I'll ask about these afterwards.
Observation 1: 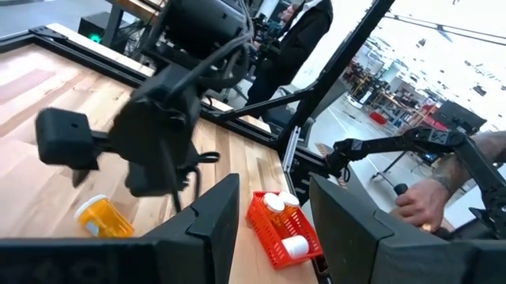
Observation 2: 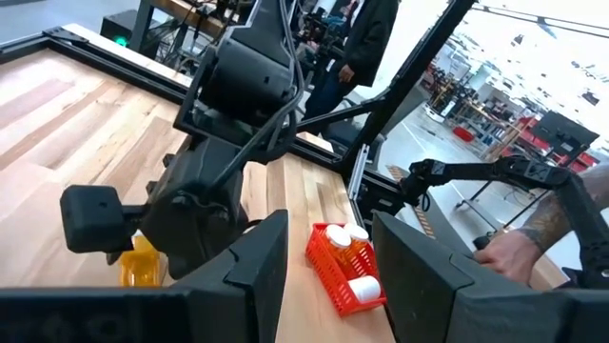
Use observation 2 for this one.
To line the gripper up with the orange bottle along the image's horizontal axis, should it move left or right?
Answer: Left.
